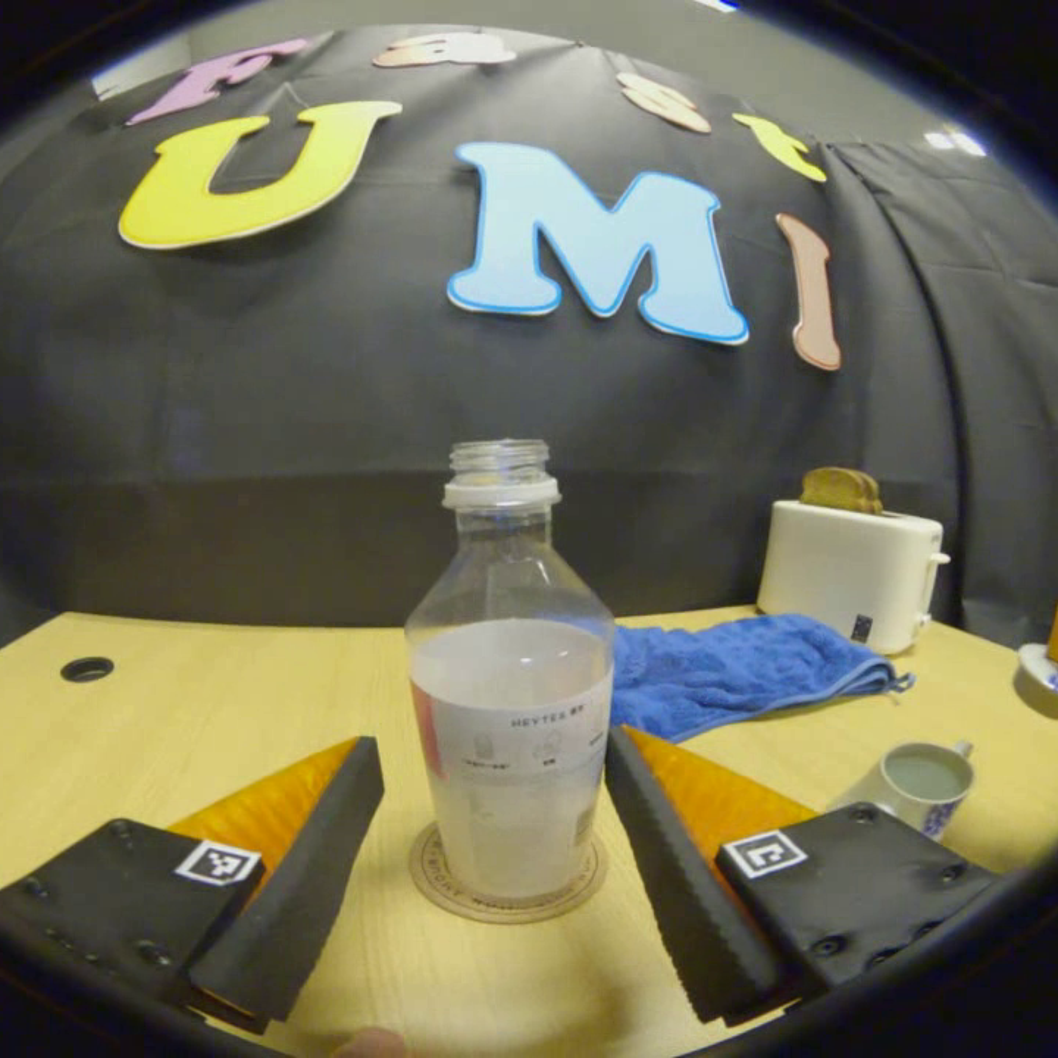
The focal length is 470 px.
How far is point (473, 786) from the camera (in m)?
0.119
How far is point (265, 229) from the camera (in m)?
0.374
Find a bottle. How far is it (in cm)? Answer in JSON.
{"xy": [510, 691], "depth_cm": 11.0}
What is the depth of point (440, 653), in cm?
11.9
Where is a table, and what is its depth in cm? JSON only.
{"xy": [150, 720], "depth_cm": 26.5}
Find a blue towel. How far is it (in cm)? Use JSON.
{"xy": [731, 672], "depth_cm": 33.8}
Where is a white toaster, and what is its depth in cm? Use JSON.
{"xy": [853, 556], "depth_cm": 39.9}
